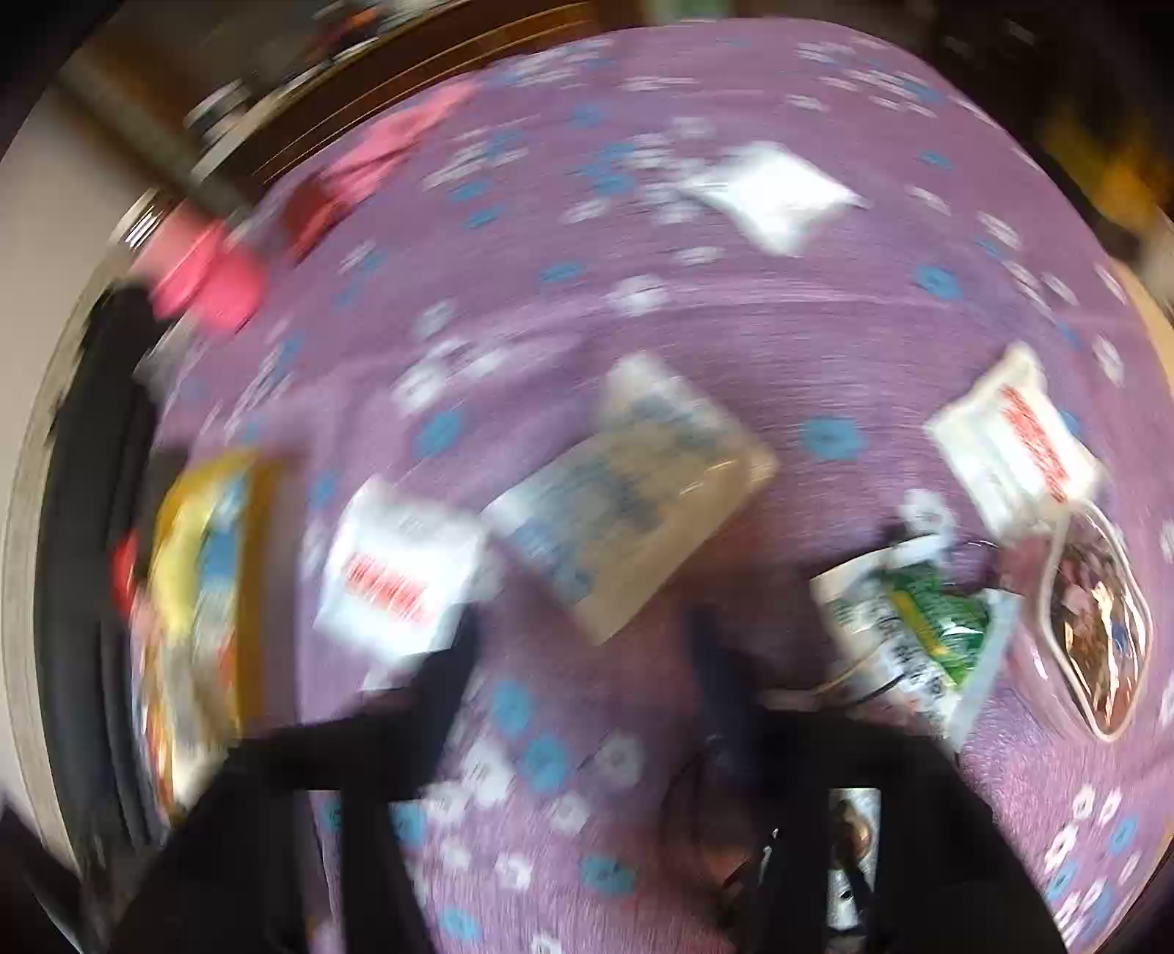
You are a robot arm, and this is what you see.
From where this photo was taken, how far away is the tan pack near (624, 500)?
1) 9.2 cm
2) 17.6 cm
2
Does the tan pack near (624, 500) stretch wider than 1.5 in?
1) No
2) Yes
2
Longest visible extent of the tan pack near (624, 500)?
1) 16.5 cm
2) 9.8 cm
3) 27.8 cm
2
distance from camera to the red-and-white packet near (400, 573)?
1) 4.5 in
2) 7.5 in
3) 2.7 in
2
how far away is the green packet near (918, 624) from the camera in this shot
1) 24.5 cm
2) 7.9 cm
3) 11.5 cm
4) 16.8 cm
3
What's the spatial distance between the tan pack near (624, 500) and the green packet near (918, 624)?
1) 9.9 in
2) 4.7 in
2
